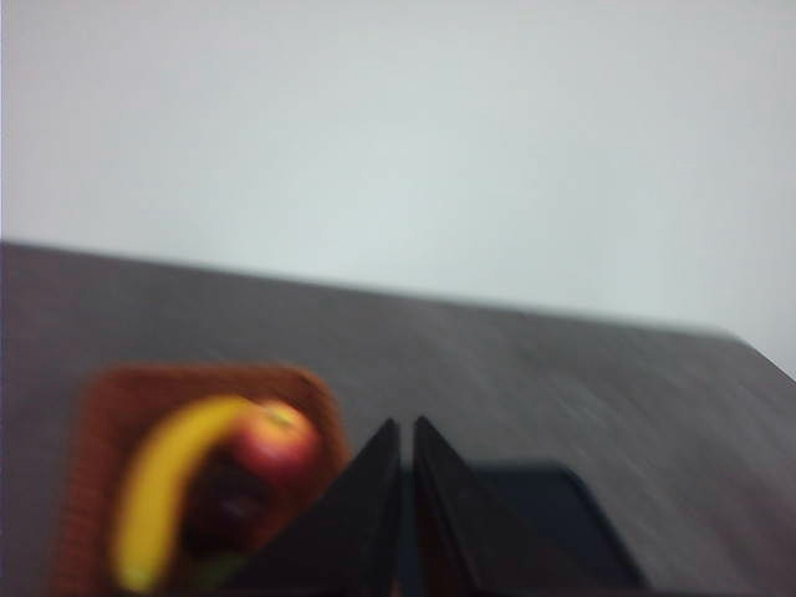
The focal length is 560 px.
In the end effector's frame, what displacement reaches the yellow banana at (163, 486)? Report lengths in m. 0.172 metres left; 0.192 metres down; 0.222 metres forward
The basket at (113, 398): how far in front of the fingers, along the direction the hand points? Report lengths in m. about 0.294 metres
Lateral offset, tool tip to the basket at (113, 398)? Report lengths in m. 0.237 metres left
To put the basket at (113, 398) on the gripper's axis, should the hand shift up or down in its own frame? down
